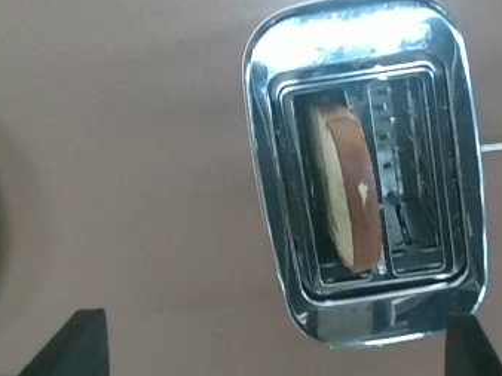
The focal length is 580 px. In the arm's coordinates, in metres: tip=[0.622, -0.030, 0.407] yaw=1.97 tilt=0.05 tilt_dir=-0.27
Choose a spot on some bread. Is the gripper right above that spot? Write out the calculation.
Bread: pixel (342, 158)
Going straight down, the gripper lands at: (312, 151)
Offset right in the image ≈ 0.020 m
Offset up in the image ≈ 0.006 m
Image right, in the arm's axes = (cos(yaw), sin(yaw)) = (cos(1.97), sin(1.97)) = (-0.389, 0.921)
Image up, in the arm's axes = (-sin(yaw), cos(yaw)) = (-0.921, -0.389)
Move = offset right × image right + offset up × image up = 0.020 × (-0.389, 0.921) + 0.006 × (-0.921, -0.389) = (-0.013, 0.016) m
Goal = tip + move = (0.622, -0.030) + (-0.013, 0.016) = (0.609, -0.014) m
Length of the move = √((-0.013)² + 0.016²) = 0.021 m
Lined up (within 0.02 m)? 0.021 ≥ 0.02, so no
